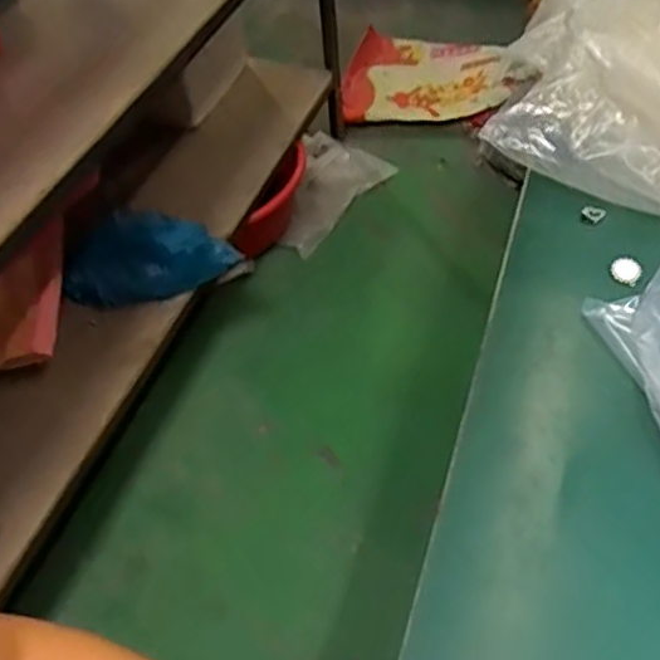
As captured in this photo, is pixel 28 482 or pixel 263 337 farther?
pixel 263 337

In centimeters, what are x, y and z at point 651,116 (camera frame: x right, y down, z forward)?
(26.7, -17.8, 58.8)

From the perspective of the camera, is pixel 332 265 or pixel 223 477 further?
pixel 332 265

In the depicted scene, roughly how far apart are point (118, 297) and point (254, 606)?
21.68 inches

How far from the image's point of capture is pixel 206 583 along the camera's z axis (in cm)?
115.8

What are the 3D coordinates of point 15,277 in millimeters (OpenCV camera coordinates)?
(-524, -88, 1181)

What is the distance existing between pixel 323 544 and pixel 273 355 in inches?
14.90

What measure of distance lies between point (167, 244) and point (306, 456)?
17.28 inches

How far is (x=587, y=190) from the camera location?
0.581 m

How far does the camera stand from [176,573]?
3.833 ft

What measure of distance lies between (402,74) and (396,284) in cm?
68.1

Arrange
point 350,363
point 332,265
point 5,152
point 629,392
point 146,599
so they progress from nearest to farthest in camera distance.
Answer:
point 629,392 < point 5,152 < point 146,599 < point 350,363 < point 332,265

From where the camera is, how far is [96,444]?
1052 millimetres

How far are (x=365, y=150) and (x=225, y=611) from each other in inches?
42.03

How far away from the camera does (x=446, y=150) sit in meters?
1.638

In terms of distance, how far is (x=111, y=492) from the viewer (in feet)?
3.978

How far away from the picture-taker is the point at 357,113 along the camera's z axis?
1.716m

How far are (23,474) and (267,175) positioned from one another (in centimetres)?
69.3

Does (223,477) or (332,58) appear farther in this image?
(332,58)

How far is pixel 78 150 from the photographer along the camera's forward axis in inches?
33.31

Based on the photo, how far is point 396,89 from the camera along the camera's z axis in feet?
5.797

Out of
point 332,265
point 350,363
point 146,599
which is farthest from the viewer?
point 332,265

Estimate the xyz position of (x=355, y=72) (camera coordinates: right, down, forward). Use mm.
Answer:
(64, -660, 1814)
